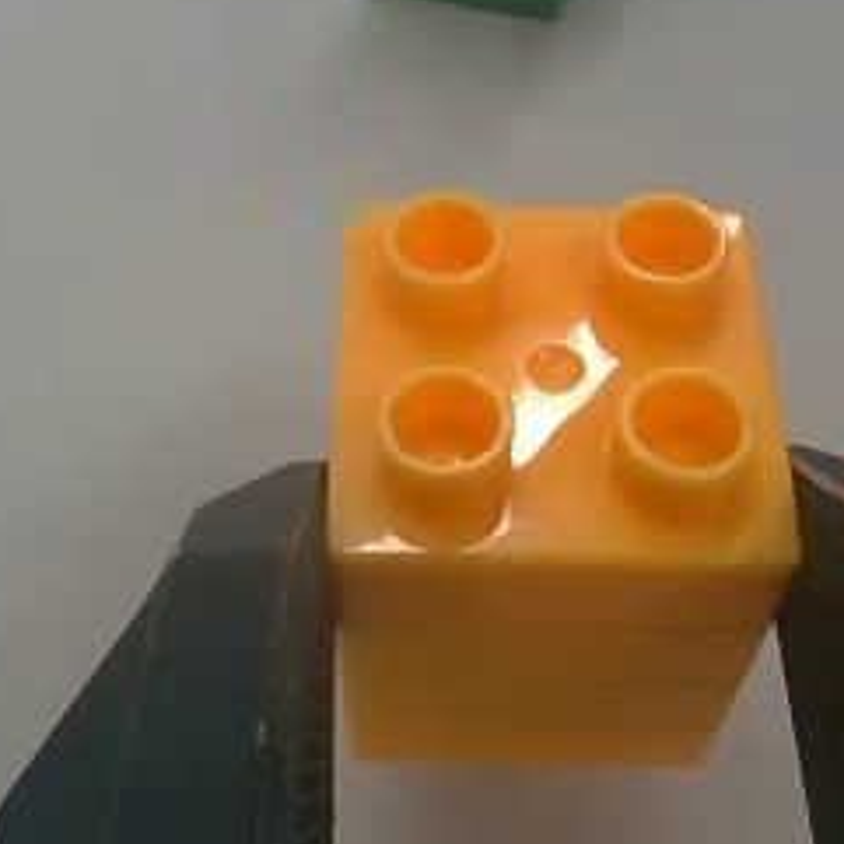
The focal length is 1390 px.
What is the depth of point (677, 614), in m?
0.095
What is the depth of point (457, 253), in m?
0.104
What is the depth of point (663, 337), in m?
0.100
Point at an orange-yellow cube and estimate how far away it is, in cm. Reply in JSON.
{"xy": [558, 457], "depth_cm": 9.5}
